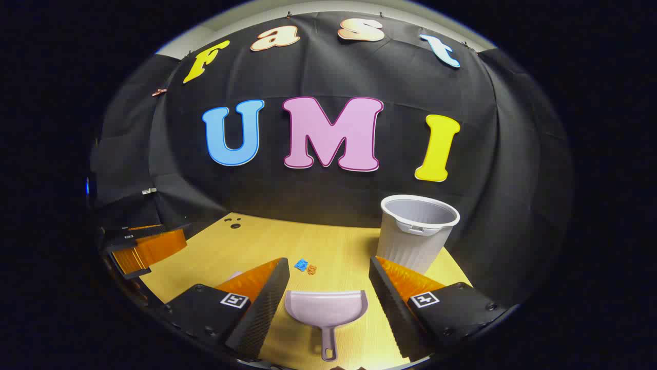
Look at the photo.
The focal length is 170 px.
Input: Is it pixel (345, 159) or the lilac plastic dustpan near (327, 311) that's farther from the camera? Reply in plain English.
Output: Of pixel (345, 159) and the lilac plastic dustpan near (327, 311), the one farther from the camera is pixel (345, 159).
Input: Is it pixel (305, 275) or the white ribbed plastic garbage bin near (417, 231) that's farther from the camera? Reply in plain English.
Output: Of pixel (305, 275) and the white ribbed plastic garbage bin near (417, 231), the one farther from the camera is pixel (305, 275).
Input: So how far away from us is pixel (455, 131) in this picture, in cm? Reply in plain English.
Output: From the lens, pixel (455, 131) is about 51.9cm away.
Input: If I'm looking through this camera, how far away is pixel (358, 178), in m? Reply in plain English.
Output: The camera is separated from pixel (358, 178) by 0.662m.
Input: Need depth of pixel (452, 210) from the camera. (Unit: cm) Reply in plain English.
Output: The depth of pixel (452, 210) is 35.9cm.
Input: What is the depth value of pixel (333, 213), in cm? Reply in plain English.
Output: In camera coordinates, pixel (333, 213) has a depth of 74.3cm.
